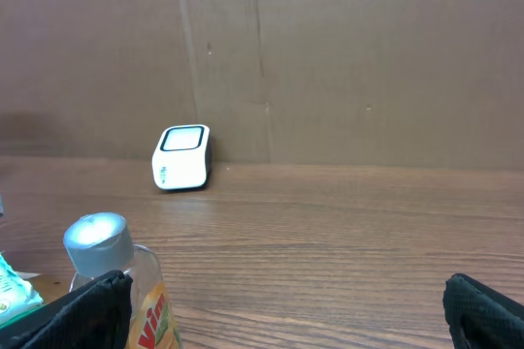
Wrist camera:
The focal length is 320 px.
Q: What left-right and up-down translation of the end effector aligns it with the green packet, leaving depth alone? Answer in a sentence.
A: Pointing the fingers straight at the green packet calls for a shift of 264mm left and 157mm down.
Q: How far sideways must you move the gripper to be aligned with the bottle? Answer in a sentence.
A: The left/right displacement of the bottle relative to the tool tip is 103mm left.
